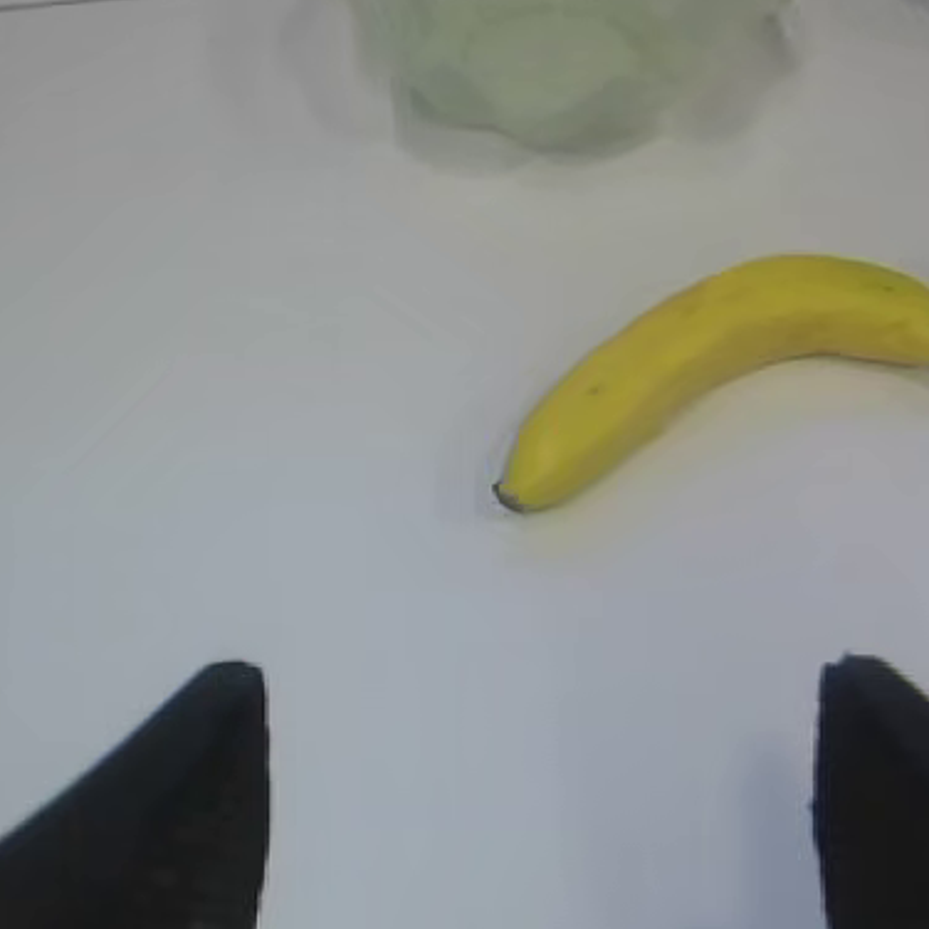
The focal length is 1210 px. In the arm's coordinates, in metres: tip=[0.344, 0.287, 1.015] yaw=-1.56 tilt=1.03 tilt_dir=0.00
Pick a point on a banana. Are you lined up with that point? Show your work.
Banana: at (752, 361)
Spot straight below the gripper: below the picture
Offset right in the picture ≈ 0.090 m
Offset up in the picture ≈ 0.261 m
Picture right, in the arm's axes = (cos(yaw), sin(yaw)) = (cos(-1.56), sin(-1.56)) = (0.011, -1.000)
Picture up, in the arm's axes = (-sin(yaw), cos(yaw)) = (1.000, 0.011)
Move = offset right · picture right + offset up · picture up = 0.090 · (0.011, -1.000) + 0.261 · (1.000, 0.011) = (0.262, -0.087) m
New position = tip + move = (0.344, 0.287) + (0.262, -0.087) = (0.606, 0.200) m
Length of the move = √(0.262² + (-0.087)²) = 0.276 m
Lined up (within 0.02 m)? 0.276 ≥ 0.02, so no
